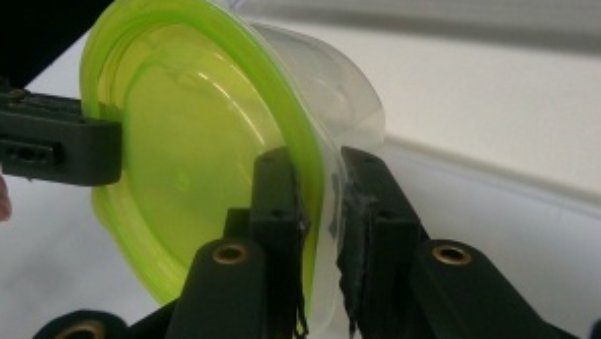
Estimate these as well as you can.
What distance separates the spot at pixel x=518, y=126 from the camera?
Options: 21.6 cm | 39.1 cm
21.6 cm
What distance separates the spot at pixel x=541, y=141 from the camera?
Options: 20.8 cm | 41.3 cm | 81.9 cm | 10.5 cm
20.8 cm
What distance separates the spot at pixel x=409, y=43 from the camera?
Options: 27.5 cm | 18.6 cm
27.5 cm
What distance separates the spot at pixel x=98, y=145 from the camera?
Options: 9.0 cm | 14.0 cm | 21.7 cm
14.0 cm
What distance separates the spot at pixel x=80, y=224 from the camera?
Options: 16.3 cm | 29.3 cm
29.3 cm
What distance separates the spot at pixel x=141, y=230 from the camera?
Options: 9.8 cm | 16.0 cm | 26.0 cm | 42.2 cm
16.0 cm
